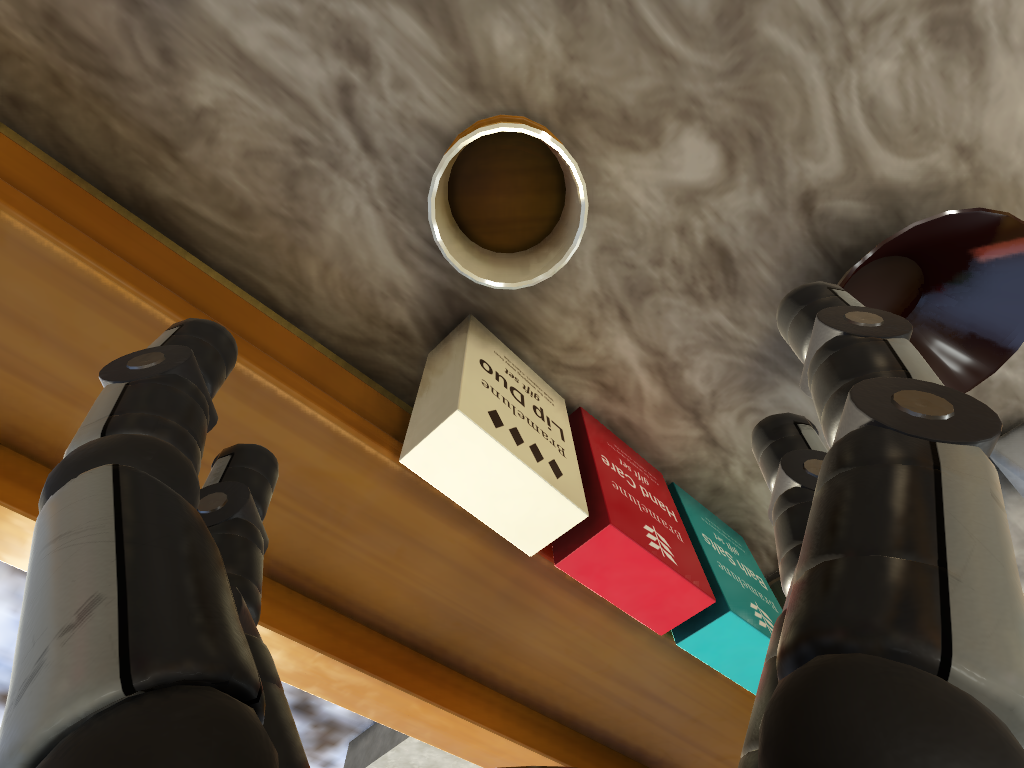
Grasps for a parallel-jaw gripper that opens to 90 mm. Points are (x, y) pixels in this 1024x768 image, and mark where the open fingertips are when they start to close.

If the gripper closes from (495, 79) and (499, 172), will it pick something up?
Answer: Yes

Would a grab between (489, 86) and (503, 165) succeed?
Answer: Yes

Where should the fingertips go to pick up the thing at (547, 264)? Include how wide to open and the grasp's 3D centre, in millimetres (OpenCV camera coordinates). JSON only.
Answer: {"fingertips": [[436, 255], [567, 267]], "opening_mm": 87, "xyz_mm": [-6, -80, 340]}

